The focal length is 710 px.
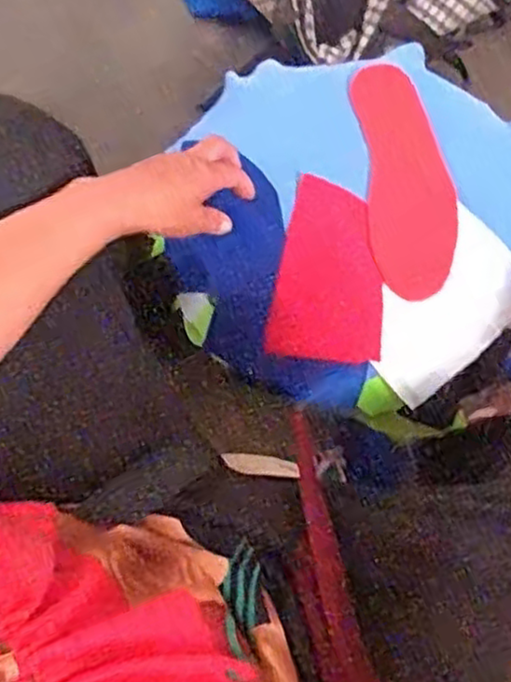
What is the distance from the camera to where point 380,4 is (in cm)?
87.8

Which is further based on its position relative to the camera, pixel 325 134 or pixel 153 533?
pixel 325 134

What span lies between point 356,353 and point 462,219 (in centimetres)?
14.7

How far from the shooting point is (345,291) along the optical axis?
24.08 inches

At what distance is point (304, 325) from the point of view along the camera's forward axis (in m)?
0.621

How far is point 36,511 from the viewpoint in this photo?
395 millimetres

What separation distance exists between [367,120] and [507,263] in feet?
0.581

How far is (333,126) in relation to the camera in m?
0.633

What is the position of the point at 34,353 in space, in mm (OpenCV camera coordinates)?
(-146, 7, 482)

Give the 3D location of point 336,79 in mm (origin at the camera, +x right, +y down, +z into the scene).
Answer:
(75, -241, 638)

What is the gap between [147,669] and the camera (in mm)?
317

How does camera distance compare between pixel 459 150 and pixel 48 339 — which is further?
pixel 459 150

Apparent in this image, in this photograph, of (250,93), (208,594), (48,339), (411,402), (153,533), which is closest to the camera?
(208,594)

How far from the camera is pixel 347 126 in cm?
63.0

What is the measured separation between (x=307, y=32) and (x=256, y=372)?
0.483 m

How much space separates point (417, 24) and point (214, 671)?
2.628ft

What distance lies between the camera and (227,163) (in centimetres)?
60.1

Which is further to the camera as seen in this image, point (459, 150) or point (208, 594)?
point (459, 150)

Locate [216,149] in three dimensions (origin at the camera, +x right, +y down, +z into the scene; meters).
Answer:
(-0.032, -0.162, 0.593)

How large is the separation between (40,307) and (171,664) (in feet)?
0.807

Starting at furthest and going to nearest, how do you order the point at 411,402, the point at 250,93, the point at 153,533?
the point at 250,93 > the point at 411,402 > the point at 153,533

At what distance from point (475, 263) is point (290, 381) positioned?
0.618 feet

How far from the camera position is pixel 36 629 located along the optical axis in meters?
0.305
